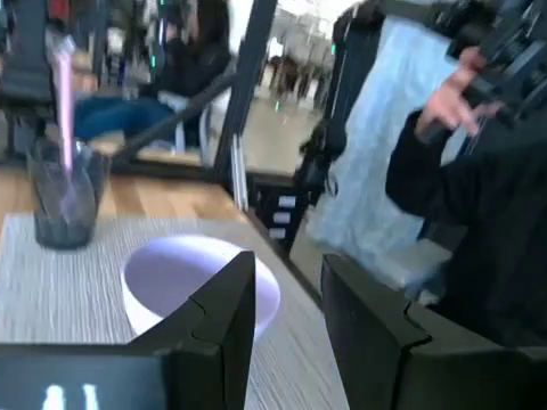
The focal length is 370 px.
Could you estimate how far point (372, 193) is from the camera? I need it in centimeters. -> 271.9 cm.
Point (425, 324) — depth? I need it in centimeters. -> 6.6 cm.
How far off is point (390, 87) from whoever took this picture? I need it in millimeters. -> 2478 mm.
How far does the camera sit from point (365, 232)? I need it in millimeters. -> 2782 mm.
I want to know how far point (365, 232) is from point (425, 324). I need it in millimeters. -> 2800 mm.
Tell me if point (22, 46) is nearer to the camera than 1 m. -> Yes.
